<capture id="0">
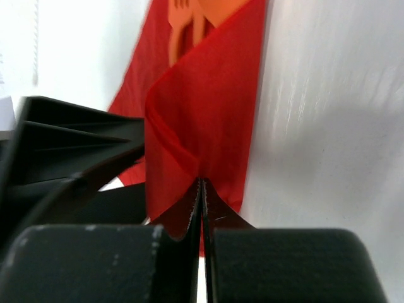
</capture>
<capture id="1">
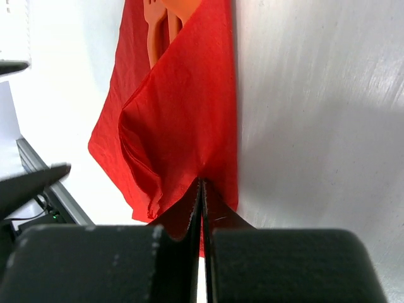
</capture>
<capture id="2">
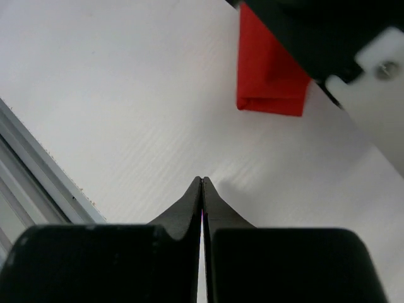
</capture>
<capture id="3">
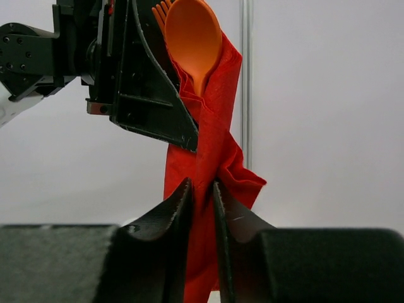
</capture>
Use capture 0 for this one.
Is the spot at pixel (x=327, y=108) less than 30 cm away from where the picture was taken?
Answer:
Yes.
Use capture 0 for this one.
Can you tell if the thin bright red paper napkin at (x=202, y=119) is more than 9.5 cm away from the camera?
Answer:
Yes.
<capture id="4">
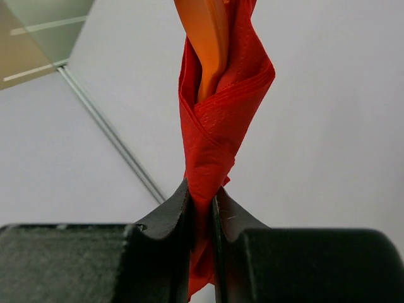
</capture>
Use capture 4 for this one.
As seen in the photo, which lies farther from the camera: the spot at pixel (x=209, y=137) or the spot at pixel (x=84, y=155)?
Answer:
The spot at pixel (x=84, y=155).
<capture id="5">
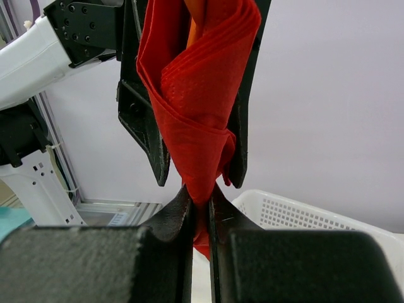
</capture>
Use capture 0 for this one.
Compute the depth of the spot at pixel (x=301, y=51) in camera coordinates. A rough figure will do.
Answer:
11 cm.
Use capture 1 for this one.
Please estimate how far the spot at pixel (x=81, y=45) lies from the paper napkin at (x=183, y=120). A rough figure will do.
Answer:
16 cm.
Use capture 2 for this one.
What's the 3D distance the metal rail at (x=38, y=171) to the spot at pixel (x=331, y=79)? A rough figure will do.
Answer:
27 cm.
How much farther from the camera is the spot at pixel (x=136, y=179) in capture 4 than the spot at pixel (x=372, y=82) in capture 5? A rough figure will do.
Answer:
34 cm.
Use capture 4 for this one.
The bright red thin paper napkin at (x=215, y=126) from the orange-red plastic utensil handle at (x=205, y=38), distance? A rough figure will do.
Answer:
3 cm.
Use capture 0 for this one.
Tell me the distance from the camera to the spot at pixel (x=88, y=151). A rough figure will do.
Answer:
13 cm.
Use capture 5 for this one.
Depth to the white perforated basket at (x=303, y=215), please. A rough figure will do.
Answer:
57 cm.
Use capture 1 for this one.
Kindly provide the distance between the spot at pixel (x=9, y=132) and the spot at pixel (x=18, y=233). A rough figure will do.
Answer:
31 cm.
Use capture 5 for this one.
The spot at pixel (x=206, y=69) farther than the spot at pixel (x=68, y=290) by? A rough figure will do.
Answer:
5 cm.
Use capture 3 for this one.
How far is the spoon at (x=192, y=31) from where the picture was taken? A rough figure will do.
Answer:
14 cm.
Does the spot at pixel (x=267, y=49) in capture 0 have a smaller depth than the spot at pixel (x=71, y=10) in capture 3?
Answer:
Yes.
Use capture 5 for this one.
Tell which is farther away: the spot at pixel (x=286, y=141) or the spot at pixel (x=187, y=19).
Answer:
The spot at pixel (x=286, y=141).
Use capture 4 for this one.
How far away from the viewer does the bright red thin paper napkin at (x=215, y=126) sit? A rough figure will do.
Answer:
9 cm.
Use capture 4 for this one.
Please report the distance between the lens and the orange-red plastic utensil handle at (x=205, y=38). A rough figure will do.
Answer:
8 cm.
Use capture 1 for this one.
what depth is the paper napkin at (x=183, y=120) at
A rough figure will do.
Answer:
15 cm.
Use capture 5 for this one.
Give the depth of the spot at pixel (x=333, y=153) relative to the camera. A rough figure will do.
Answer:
60 cm.
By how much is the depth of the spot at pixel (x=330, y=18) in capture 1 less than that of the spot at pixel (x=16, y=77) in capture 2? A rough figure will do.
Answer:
18 cm.
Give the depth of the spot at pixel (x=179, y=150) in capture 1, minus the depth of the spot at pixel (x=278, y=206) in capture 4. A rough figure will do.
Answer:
-47 cm.
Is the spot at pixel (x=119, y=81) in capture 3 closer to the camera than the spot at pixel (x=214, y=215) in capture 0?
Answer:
No.
